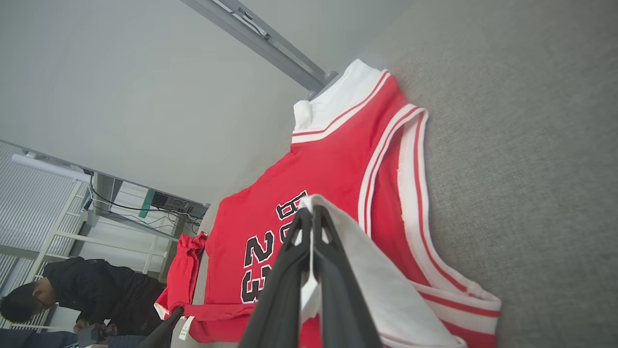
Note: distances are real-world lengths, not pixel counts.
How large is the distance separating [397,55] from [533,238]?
0.23 metres

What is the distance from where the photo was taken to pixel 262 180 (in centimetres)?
40.0

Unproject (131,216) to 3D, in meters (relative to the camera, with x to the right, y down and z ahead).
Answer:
(-1.145, 0.283, 1.533)

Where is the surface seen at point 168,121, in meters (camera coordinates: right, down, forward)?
(-0.488, -0.180, 0.832)

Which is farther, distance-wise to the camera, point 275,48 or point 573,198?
point 275,48

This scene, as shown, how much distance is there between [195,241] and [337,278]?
56.1 centimetres

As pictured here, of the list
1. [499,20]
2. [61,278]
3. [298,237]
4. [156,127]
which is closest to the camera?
[298,237]

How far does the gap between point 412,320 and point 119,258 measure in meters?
2.64

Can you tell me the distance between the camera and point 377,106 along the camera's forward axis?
229mm

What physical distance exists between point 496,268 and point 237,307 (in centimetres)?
28.0

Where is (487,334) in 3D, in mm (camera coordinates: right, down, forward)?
(87, 78, 110)

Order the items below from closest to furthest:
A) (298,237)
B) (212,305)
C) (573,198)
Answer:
1. (298,237)
2. (573,198)
3. (212,305)

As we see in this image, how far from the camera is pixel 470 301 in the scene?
0.394 ft

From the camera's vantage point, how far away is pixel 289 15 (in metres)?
0.55

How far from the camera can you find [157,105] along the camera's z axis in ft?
2.53

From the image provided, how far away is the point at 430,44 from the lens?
0.23 m

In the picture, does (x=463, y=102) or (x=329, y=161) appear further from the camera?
(x=329, y=161)

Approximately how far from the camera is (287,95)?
727mm

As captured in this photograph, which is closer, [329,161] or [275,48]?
[329,161]

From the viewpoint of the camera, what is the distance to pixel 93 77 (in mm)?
683

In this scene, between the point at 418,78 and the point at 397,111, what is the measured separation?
0.04 meters

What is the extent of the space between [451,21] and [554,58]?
0.368 ft

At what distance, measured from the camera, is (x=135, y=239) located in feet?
6.99
